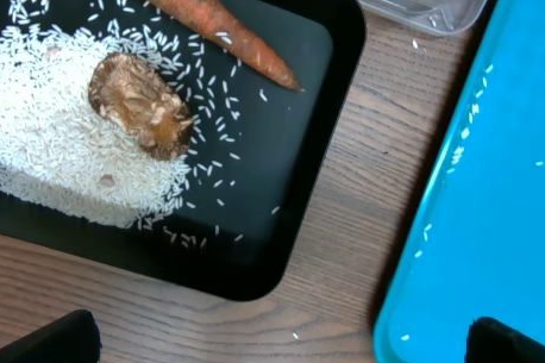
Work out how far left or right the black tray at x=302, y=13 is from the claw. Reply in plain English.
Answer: 0.012 m to the right to line up with the black tray at x=302, y=13.
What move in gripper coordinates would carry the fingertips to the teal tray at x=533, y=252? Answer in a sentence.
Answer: The hand-frame displacement from the fingertips to the teal tray at x=533, y=252 is 0.184 m to the right, 0.090 m down and 0.165 m forward.
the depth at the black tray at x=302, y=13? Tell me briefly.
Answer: Close to 0.238 m.
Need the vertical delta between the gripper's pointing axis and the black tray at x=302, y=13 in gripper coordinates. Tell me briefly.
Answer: About 0.068 m up.
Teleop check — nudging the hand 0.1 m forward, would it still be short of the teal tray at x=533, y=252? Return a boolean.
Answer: true
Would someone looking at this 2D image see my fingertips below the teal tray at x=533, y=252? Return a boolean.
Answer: True.
